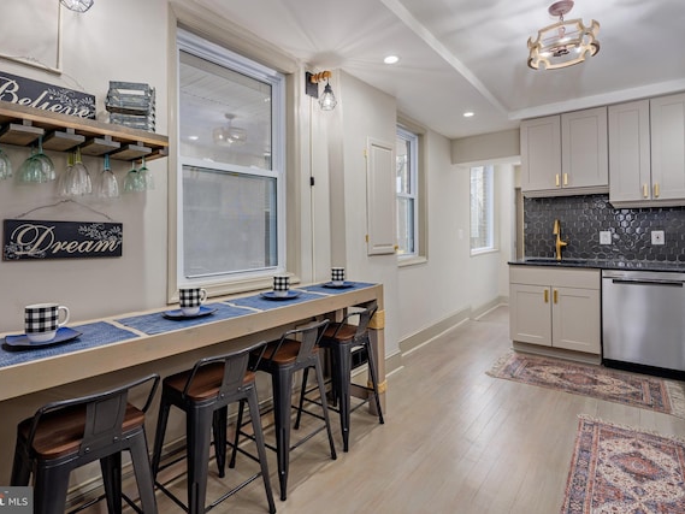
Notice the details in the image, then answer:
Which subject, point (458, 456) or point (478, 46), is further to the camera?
point (478, 46)

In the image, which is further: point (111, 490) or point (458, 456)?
point (458, 456)

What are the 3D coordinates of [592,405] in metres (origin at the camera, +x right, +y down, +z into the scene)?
(1.81, 1.07, 2.90)

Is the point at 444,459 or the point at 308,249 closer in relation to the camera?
the point at 444,459

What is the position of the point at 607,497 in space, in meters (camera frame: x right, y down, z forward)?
(1.25, 1.14, 1.88)

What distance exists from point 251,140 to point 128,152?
1.04m

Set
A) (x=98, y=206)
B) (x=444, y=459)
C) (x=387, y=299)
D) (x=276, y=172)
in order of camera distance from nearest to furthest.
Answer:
(x=98, y=206), (x=444, y=459), (x=276, y=172), (x=387, y=299)

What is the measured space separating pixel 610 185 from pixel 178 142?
3894mm

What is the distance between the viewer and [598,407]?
2855 millimetres

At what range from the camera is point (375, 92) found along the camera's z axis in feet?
11.2

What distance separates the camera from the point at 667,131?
3.59m

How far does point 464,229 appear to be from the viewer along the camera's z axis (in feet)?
18.2

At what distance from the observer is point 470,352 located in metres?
4.17

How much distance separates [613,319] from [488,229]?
322 cm

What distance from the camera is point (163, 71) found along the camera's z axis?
2.03 m

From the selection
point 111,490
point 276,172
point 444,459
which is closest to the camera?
point 111,490

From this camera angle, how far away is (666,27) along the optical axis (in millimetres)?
2630

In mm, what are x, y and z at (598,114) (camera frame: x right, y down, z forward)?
(2503, -1389, 3904)

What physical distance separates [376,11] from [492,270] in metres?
5.17

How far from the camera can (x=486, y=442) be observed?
2.38m

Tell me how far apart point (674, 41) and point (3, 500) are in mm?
4455

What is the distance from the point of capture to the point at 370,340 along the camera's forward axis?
2.64 meters

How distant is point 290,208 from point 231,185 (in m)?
0.47
